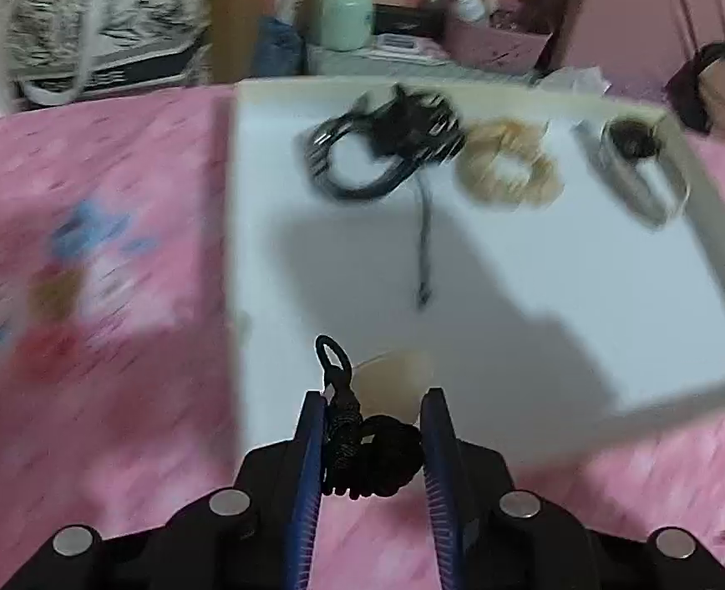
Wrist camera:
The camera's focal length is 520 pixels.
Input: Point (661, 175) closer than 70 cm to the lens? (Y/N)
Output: Y
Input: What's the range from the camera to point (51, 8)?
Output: Approximately 39.7 cm.
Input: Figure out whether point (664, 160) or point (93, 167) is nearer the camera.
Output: The nearer one is point (93, 167).
